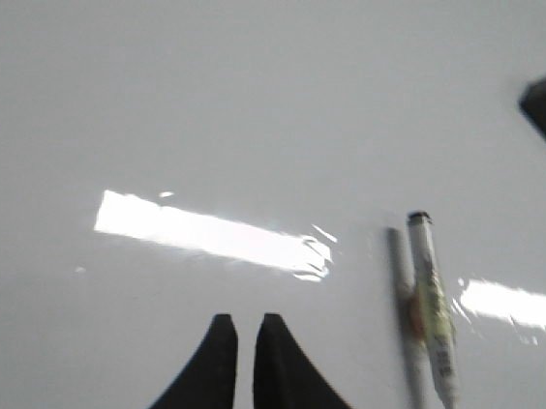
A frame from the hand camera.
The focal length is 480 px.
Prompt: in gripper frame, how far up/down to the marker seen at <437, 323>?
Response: Down: 8.9 centimeters.

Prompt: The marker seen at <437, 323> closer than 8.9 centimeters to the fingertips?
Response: No.

